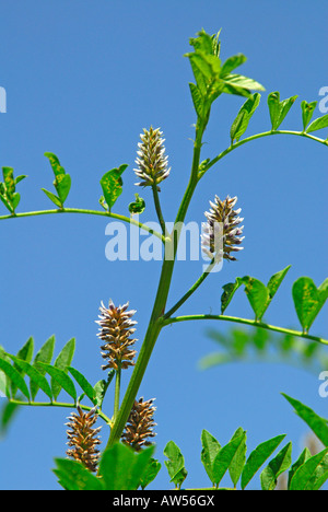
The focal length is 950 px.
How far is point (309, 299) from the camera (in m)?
0.562
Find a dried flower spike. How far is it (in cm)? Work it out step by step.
Position in the image: (117, 336)
Edges: (110, 300), (119, 368)
Span in the image = √((119 - 110)² + (368 - 300)²) = 69 px
Physical span ≈ 4.7 cm
Distance = focal length × physical span / span in the image = 950 × 4.7 / 69 = 64.7 cm
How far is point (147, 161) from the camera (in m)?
0.653
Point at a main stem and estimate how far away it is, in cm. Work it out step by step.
Position in the image: (157, 303)
Edges: (109, 445), (201, 128)
Span in the image = √((201 - 109)² + (445 - 128)²) = 330 px
Physical span ≈ 21.4 cm
Distance = focal length × physical span / span in the image = 950 × 21.4 / 330 = 61.6 cm
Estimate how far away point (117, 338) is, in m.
0.653
